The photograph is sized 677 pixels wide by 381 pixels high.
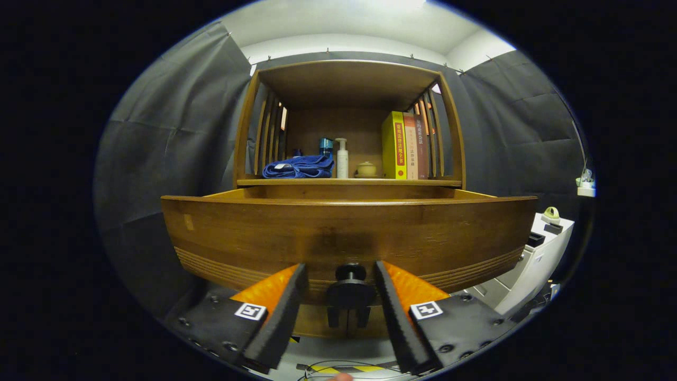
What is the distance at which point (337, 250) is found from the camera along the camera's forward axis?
0.137 meters

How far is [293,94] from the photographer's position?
509 millimetres

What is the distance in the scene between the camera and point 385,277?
0.110 m

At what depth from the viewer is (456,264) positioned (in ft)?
0.454

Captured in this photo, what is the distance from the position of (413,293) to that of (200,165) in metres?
0.948

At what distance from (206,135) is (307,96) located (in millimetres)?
587

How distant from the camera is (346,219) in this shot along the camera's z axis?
133 mm

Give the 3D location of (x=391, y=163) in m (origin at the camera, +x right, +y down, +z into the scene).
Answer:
(0.162, -0.128, 0.542)

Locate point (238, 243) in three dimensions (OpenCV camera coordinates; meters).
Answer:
(-0.099, 0.051, 0.140)

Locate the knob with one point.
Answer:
[350, 273]

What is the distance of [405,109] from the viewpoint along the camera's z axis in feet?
2.049

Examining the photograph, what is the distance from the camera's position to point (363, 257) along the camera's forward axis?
13.8 cm

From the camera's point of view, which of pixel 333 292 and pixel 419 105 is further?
pixel 419 105

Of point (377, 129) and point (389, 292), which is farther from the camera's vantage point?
point (377, 129)

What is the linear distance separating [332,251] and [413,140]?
0.493 m

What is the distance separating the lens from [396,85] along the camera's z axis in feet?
1.467

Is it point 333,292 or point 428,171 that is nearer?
point 333,292

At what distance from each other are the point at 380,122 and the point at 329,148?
0.831 feet
